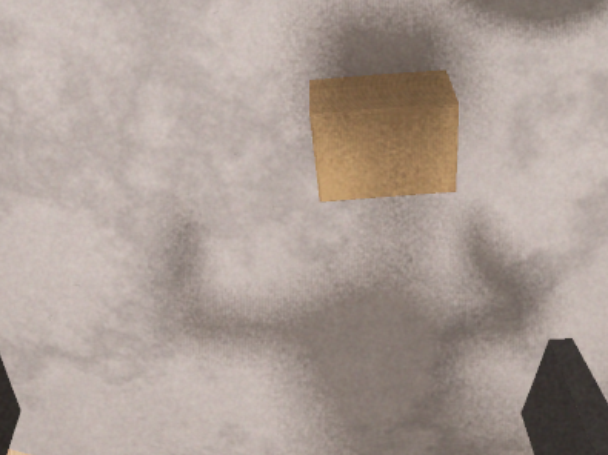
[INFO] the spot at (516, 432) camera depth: 15 inches.
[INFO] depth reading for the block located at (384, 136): 9 inches.
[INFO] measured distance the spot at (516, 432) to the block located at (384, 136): 10 inches.
